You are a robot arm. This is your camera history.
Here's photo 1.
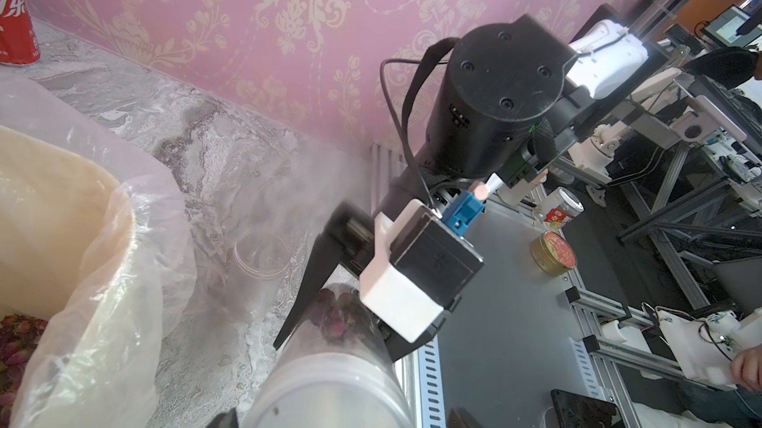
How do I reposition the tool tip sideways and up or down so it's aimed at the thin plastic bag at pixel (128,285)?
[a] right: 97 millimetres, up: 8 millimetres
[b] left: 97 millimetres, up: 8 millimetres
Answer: b
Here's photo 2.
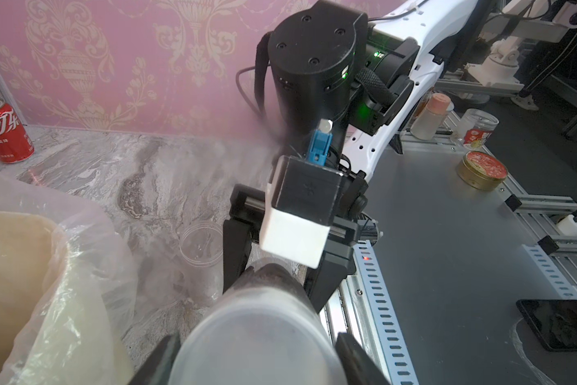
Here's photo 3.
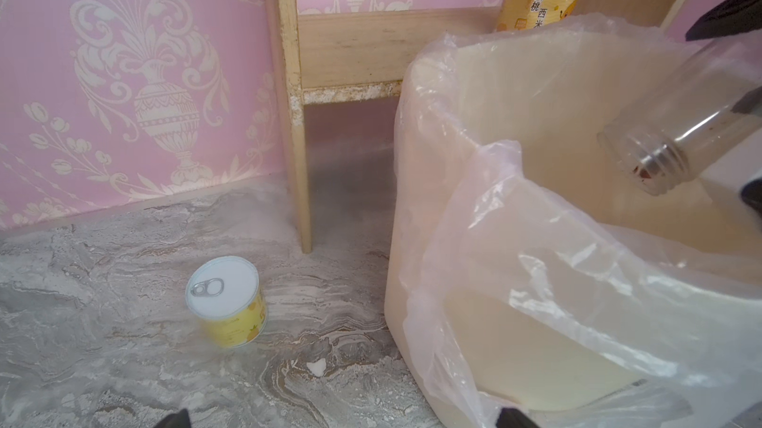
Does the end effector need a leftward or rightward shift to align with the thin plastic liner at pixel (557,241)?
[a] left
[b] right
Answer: b
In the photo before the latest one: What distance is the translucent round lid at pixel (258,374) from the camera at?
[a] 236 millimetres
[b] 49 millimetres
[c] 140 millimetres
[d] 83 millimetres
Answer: d
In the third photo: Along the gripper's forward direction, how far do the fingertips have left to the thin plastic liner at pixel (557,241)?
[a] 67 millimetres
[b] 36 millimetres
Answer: b
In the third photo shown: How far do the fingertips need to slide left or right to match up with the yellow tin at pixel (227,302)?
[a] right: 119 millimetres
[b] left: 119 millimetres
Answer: b
